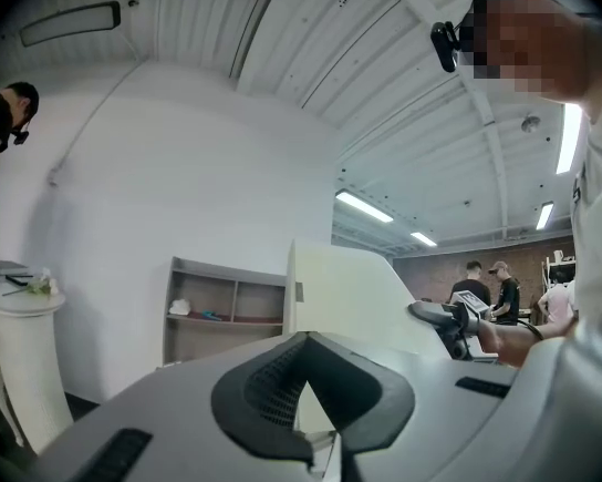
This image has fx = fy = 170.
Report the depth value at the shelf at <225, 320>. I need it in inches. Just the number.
28.8
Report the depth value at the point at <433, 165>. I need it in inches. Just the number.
72.6
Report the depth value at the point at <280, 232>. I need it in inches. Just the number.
43.3
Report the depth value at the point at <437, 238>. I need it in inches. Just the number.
169.5
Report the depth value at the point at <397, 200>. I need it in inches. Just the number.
112.5
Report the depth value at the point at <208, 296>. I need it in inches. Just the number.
31.7
